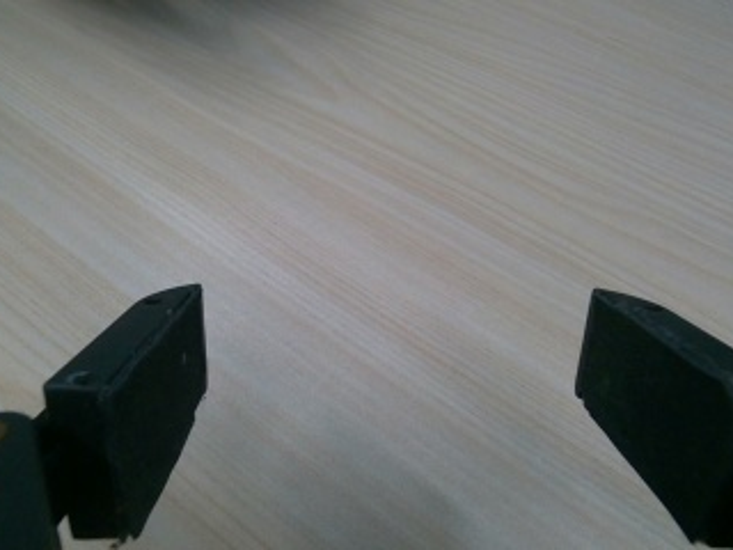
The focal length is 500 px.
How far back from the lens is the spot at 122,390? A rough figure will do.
6cm
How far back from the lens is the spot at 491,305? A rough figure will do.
17cm
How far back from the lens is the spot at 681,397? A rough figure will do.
7cm
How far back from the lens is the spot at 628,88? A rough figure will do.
29cm
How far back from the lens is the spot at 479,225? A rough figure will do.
19cm
